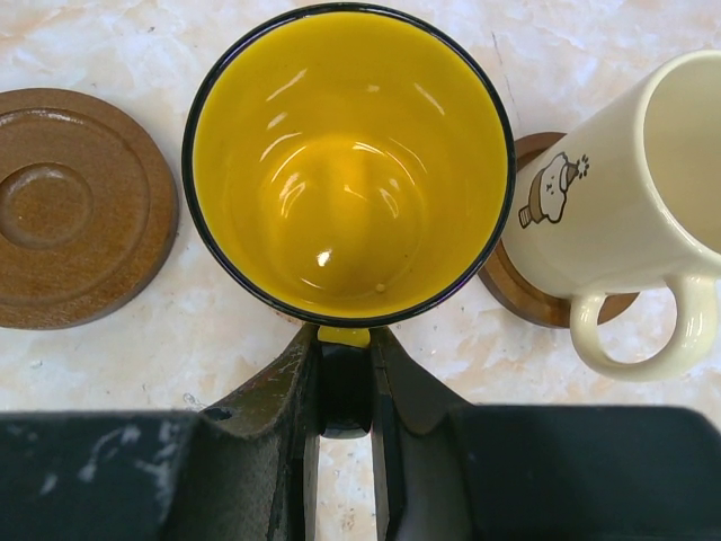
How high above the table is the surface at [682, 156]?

6.1 cm

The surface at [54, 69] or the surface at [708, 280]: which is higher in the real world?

the surface at [708, 280]

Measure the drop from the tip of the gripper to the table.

6.7 cm

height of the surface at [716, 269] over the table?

9.8 cm

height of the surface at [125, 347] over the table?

0.0 cm

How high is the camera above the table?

21.5 cm

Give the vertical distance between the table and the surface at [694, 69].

9.8 cm

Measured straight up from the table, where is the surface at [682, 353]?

8.3 cm

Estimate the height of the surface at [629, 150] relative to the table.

9.9 cm

